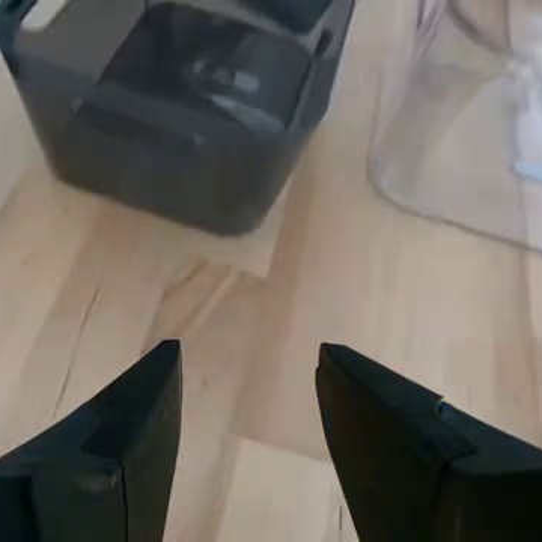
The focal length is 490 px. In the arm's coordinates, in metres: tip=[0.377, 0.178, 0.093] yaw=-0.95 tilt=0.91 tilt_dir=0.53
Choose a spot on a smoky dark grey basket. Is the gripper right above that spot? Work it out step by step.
Smoky dark grey basket: pixel (167, 151)
Going straight down, the gripper lands at: (205, 453)
Error right in the picture ≈ -0.023 m
Error up in the picture ≈ 0.107 m
Picture right, in the arm's axes = (cos(yaw), sin(yaw)) = (cos(-0.95), sin(-0.95)) = (0.582, -0.813)
Picture up, in the arm's axes = (-sin(yaw), cos(yaw)) = (0.813, 0.582)
Move = error right × picture right + error up × picture up = -0.023 × (0.582, -0.813) + 0.107 × (0.813, 0.582) = (0.074, 0.081) m
Target = tip + move = (0.377, 0.178) + (0.074, 0.081) = (0.451, 0.259) m
Length of the move = √(0.074² + 0.081²) = 0.110 m
Lined up (within 0.02 m)? 0.110 ≥ 0.02, so no
